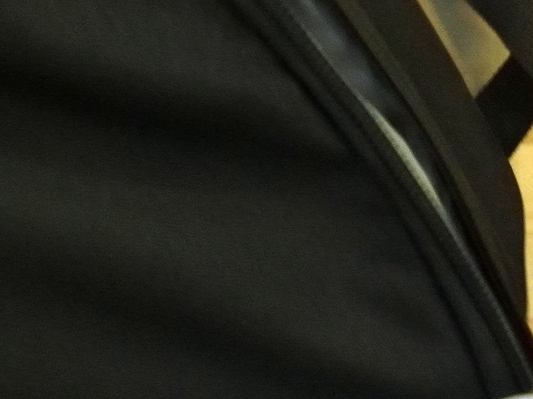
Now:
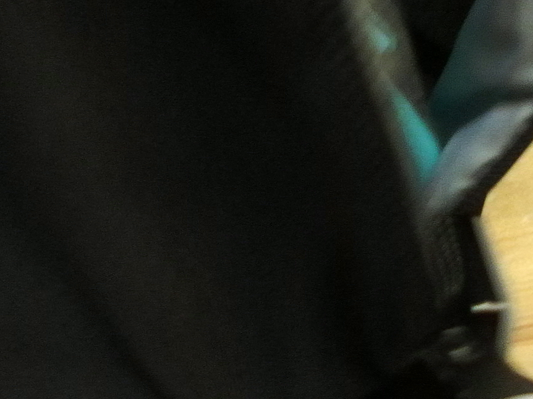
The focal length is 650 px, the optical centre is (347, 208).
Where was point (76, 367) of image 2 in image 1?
out of view
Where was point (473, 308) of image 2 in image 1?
on the gripper
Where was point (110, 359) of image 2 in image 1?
out of view
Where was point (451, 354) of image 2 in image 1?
on the gripper
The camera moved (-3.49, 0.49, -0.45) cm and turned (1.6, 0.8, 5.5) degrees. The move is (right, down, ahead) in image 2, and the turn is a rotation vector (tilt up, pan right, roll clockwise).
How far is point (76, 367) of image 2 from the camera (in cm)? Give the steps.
Match in image 1: out of view, so can't triangulate
Depth ≈ 17.2 cm
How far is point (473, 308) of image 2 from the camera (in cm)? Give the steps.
Match in image 1: it moves with the camera, so can't triangulate
Depth ≈ 11.7 cm
